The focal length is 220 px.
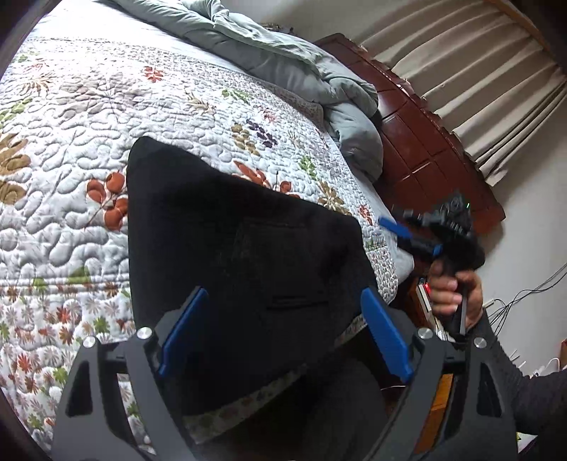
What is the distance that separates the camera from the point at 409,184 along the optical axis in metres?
0.963

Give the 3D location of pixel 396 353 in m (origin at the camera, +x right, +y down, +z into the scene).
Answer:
(0.044, 0.048, 0.069)

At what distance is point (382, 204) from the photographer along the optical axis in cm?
93.6

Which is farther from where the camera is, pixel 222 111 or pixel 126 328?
pixel 222 111

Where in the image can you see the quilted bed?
[71,117]

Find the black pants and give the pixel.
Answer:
(245, 255)

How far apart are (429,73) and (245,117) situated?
1.200 metres

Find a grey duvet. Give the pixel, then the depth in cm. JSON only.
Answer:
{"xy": [284, 67], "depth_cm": 65.6}

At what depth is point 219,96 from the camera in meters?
0.406

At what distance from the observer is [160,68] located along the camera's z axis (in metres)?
0.316

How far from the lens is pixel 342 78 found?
31.11 inches

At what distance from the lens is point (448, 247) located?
0.865 feet

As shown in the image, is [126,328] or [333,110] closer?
[126,328]

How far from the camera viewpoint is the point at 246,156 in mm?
338

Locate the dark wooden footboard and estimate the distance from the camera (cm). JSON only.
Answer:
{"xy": [436, 156], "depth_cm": 88.4}

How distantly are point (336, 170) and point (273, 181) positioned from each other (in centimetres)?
37.6

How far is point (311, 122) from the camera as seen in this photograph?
75.2 centimetres

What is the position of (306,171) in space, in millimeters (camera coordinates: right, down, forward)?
(48, -136, 470)

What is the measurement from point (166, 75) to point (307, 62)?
23.35 inches

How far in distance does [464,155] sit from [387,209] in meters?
0.561

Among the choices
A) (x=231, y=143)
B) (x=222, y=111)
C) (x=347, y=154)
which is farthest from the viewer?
(x=347, y=154)
